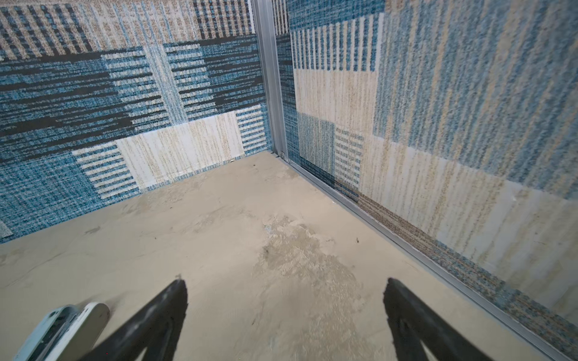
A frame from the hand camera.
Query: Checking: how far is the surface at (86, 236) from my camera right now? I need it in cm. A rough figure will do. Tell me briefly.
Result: Somewhere near 34 cm.
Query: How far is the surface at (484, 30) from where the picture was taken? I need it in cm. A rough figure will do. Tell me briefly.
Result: That's 18 cm.
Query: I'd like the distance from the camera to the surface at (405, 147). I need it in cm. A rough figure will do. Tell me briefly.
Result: I'd say 28 cm.
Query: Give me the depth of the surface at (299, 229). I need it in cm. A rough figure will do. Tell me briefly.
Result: Approximately 31 cm.
